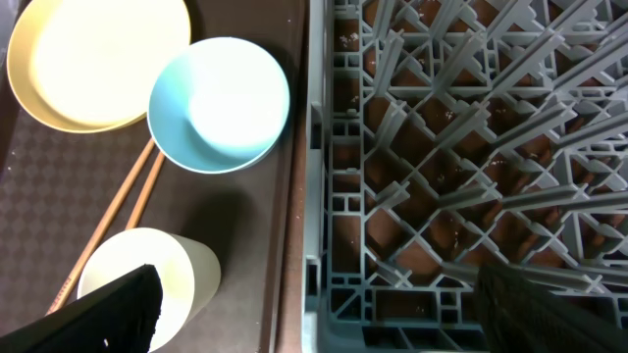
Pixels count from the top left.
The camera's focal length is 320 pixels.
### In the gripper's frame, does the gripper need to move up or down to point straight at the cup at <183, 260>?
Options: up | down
down

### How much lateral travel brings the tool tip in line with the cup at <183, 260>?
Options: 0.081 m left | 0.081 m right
0.081 m left

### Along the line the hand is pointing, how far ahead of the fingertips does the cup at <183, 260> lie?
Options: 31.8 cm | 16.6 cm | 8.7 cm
8.7 cm

